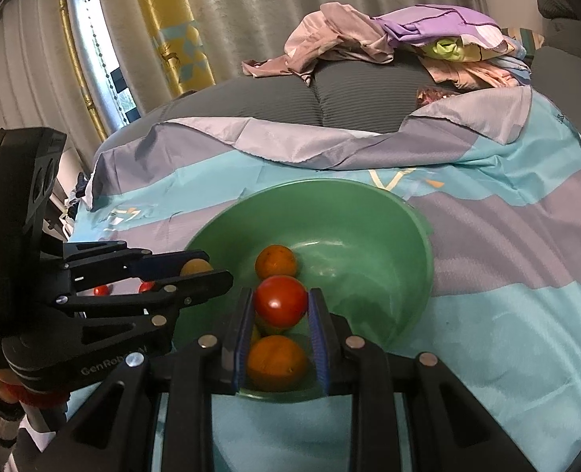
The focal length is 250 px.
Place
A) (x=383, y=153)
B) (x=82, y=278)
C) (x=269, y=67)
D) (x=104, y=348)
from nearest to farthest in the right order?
(x=104, y=348)
(x=82, y=278)
(x=383, y=153)
(x=269, y=67)

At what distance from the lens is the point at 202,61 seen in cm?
78.8

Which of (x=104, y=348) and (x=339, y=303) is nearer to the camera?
(x=104, y=348)

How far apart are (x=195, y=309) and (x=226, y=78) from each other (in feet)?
3.222

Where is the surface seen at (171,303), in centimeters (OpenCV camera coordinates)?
(-6.0, 3.5, 11.0)

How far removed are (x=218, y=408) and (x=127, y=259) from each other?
0.452ft

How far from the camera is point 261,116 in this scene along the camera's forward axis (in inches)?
19.51

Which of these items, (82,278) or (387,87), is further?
(387,87)

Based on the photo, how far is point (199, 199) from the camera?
0.446 m

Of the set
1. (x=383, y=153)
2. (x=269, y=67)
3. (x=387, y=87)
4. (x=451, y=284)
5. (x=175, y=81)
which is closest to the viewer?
(x=451, y=284)

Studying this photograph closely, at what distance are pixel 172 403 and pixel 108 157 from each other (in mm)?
776

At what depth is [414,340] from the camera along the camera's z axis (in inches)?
6.74

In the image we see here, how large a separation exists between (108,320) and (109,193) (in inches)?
29.55

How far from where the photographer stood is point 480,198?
0.273 metres

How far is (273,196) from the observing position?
0.251 m

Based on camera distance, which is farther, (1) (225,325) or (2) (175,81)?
(2) (175,81)

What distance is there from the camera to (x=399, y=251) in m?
0.194

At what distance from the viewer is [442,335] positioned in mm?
165

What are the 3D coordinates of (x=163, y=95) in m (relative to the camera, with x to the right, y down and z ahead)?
(-0.573, -0.641, 0.869)

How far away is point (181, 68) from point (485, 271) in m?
1.116

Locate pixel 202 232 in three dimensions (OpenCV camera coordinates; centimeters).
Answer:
(-8.4, -0.3, 22.5)

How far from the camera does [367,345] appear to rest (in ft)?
0.247

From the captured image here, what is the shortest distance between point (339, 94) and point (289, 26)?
1.835 feet
